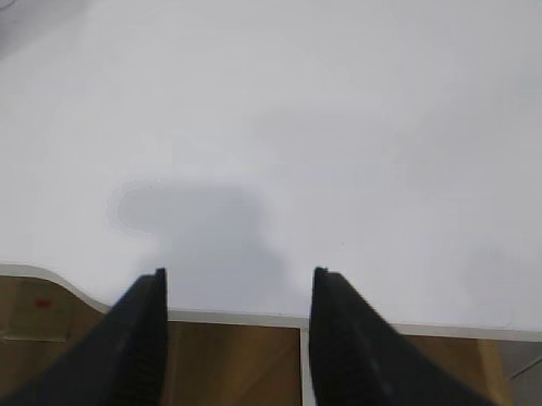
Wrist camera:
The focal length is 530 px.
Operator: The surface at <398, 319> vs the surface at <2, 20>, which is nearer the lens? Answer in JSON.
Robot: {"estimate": "surface at <398, 319>"}
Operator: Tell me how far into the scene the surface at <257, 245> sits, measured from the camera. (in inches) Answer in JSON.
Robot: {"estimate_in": 13.9}
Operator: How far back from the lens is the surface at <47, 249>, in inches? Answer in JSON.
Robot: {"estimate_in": 13.0}
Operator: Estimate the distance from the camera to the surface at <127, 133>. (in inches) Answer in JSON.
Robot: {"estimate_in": 15.5}
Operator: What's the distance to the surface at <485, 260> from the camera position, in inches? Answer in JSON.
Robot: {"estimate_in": 14.5}
